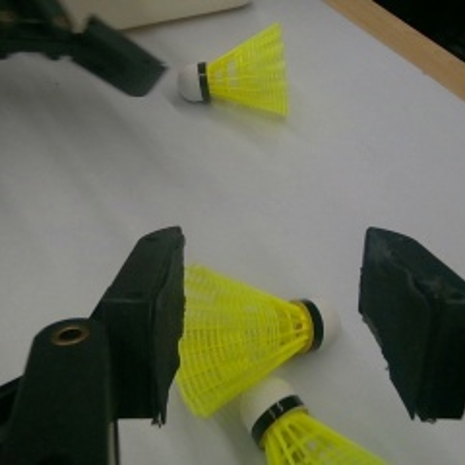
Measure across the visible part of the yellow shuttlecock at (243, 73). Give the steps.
Actual size ≈ 7.5 cm
Edge pixels: (180, 80), (284, 69)
Size in the image = √((284 − 180)² + (80 − 69)²) = 105 px
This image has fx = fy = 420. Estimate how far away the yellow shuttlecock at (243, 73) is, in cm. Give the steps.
Depth = focal length × actual size / size in the image = 420 × 7.5 / 105 = 30.0 cm
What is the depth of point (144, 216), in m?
0.253
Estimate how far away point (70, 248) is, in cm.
23.3
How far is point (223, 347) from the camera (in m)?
0.195
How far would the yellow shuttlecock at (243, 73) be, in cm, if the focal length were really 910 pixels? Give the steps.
Depth = focal length × actual size / size in the image = 910 × 7.5 / 105 = 65.0 cm
